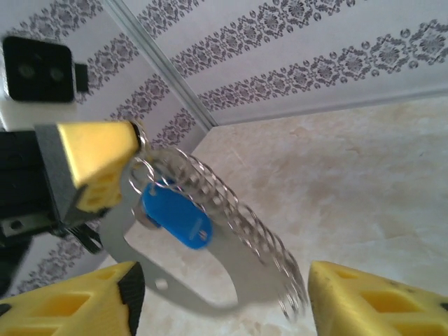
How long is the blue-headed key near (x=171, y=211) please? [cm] 4.1
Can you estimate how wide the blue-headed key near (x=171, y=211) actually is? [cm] 1.9
